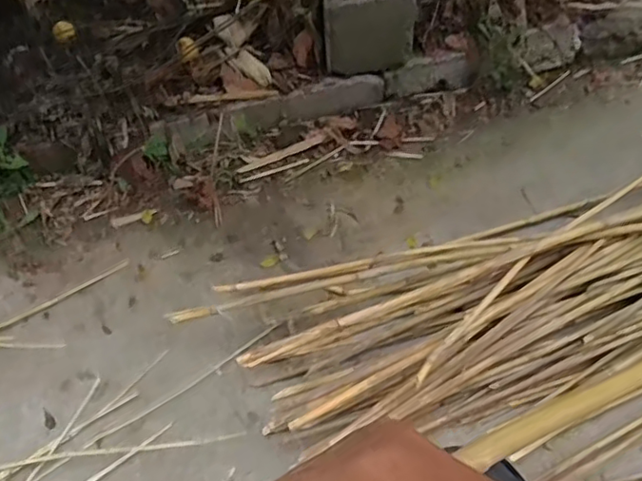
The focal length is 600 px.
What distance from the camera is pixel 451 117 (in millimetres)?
1663

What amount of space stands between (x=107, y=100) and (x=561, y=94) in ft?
3.926

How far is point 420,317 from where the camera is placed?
1.162 metres

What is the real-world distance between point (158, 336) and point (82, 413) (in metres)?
0.213

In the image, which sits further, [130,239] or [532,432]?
[130,239]

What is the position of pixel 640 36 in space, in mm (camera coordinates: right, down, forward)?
(860, -551, 1765)

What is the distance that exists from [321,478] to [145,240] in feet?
4.042

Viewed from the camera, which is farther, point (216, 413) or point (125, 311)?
point (125, 311)

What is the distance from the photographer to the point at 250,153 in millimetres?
1553

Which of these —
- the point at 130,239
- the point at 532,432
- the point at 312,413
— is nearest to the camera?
the point at 532,432

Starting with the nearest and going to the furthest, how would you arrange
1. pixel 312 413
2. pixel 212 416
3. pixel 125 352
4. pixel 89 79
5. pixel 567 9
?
pixel 312 413 < pixel 212 416 < pixel 125 352 < pixel 89 79 < pixel 567 9

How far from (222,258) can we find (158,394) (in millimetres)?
341

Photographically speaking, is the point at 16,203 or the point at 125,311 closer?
the point at 125,311

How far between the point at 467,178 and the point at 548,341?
0.514m

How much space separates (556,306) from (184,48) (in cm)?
115.5

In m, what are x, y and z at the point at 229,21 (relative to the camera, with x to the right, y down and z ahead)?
(-0.249, -0.587, 1.637)

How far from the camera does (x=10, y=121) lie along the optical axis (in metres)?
1.473

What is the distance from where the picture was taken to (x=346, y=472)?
0.582 feet

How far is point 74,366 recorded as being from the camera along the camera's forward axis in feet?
3.661

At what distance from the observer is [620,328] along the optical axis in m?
1.103

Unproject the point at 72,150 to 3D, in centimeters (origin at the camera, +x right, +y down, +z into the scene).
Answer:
(-61.7, -22.3, 146.0)

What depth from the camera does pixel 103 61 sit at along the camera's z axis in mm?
1600

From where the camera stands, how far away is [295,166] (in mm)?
1536
